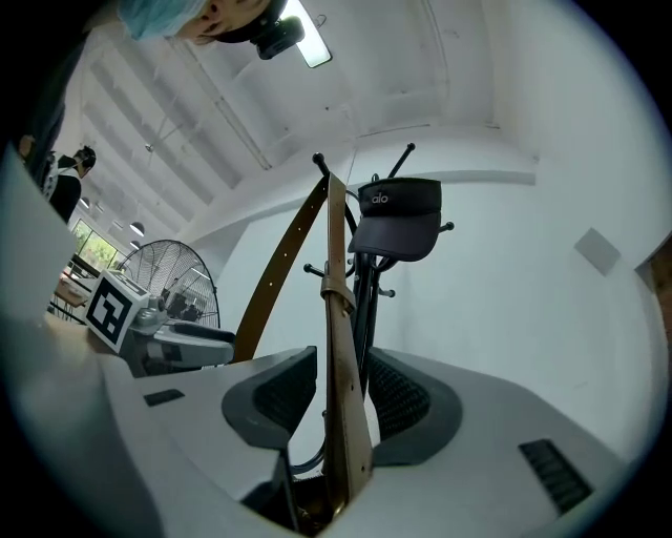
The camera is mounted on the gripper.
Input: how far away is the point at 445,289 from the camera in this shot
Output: Somewhere near 50.5 centimetres.
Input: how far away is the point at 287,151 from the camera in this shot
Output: Somewhere near 204.8 centimetres.
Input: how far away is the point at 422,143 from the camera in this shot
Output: Somewhere near 103.3 centimetres.
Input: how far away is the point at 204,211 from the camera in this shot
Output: Somewhere near 299.7 centimetres.
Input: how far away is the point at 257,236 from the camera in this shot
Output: Somewhere near 124.5 centimetres.
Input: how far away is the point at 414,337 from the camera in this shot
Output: Somewhere near 46.7 centimetres.
